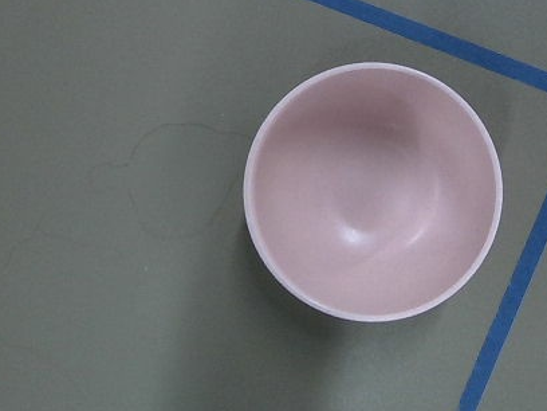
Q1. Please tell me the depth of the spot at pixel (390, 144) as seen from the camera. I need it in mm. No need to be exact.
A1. Roughly 337mm.

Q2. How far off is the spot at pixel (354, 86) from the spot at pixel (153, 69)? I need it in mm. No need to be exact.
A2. Roughly 125mm.

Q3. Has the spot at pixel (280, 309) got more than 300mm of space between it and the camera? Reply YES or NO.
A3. YES.

